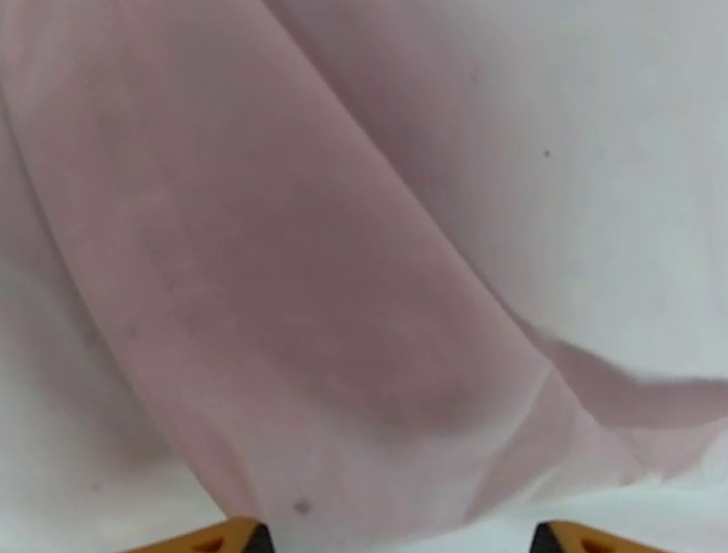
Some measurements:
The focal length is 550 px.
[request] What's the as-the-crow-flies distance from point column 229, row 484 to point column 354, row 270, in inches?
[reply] 2.1 in
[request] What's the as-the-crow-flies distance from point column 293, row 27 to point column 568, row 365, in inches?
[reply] 4.4 in
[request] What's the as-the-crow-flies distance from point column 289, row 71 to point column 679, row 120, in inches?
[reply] 4.8 in
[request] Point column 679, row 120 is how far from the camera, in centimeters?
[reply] 14.5 cm
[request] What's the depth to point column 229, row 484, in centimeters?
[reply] 10.7 cm
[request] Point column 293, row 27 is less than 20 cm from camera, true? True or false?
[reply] true
